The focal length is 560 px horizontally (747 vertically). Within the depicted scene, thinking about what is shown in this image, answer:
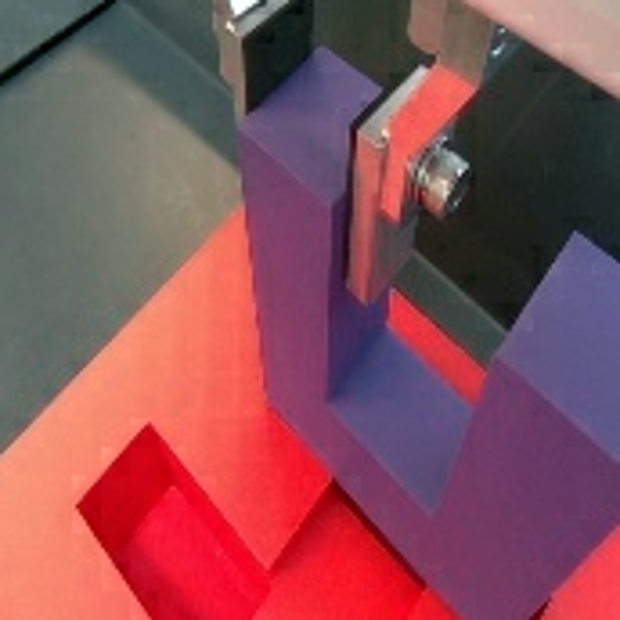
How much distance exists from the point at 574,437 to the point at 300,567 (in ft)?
0.376

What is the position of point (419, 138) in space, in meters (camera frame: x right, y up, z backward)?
(0.021, 0.025, -0.111)

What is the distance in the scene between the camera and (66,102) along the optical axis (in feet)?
1.194

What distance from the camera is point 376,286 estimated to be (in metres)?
0.146

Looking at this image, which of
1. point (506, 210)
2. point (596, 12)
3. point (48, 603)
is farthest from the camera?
point (506, 210)

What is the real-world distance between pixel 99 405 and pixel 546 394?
6.42 inches

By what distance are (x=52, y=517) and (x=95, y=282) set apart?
5.16 inches

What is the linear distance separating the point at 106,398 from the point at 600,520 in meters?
0.169

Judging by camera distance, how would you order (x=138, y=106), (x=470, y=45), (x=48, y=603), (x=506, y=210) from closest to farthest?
(x=470, y=45) → (x=48, y=603) → (x=506, y=210) → (x=138, y=106)

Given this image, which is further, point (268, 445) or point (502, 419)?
point (268, 445)

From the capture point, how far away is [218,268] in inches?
9.41

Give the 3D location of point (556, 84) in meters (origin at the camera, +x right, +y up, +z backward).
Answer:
(0.102, 0.070, -0.236)

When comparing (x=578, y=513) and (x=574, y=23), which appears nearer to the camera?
(x=574, y=23)

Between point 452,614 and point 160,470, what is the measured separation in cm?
12.1

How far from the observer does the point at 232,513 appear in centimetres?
19.3

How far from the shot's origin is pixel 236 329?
22.6cm

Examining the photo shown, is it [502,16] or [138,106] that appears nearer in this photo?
[502,16]

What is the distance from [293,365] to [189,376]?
5.4cm

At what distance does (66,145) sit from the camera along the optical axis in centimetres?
34.7

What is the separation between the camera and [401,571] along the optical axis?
0.633 feet

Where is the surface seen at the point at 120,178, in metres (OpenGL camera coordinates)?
(-0.114, 0.059, -0.335)

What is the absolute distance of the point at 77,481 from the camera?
19.7cm

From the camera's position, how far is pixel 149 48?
1.275 feet
